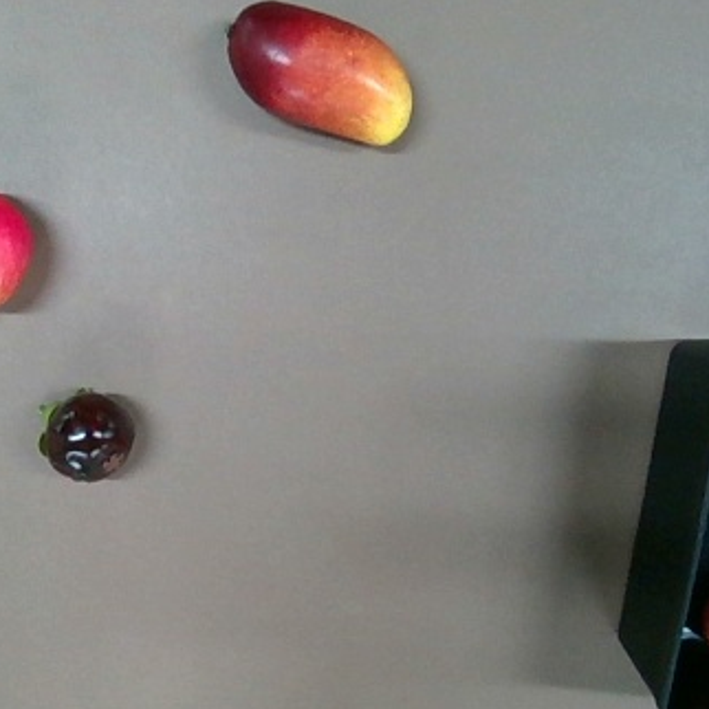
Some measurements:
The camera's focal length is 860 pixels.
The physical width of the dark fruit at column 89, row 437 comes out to 6.0 cm.
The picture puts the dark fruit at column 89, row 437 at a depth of 56.1 cm.
